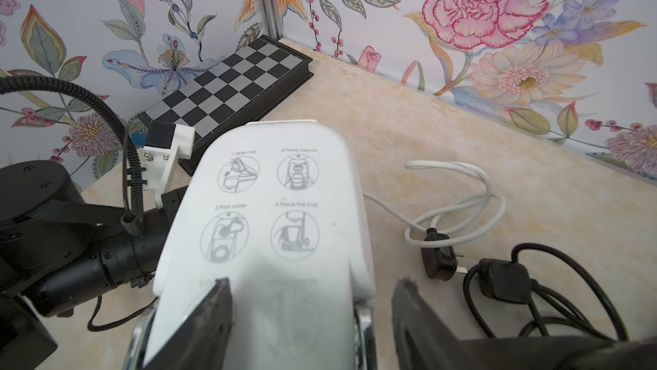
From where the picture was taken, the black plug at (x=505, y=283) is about 0.271 metres away.
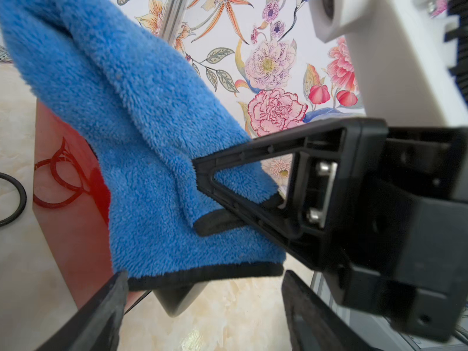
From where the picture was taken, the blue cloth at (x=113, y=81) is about 0.088 metres away.
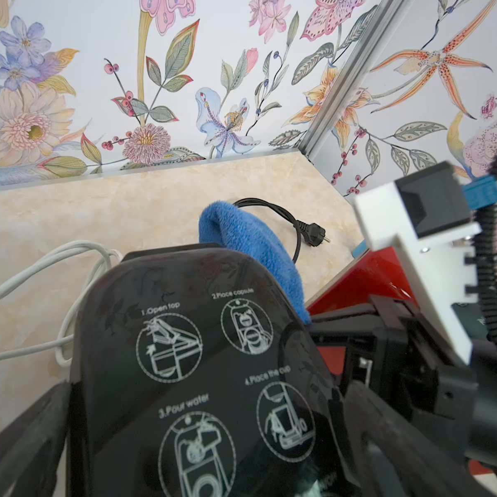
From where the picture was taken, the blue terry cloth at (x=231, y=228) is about 0.178 metres away.
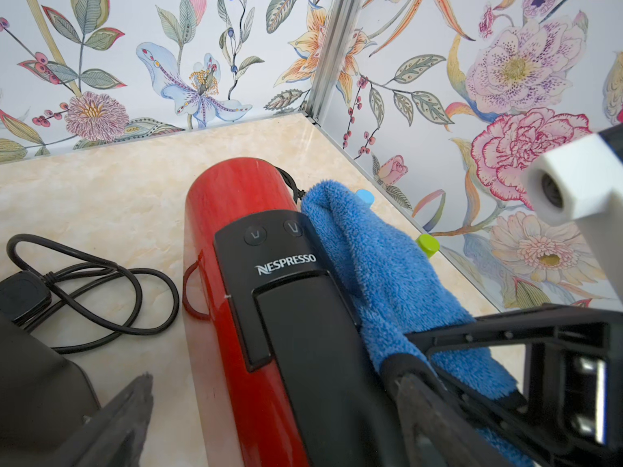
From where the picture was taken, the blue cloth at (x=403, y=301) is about 0.134 metres away.
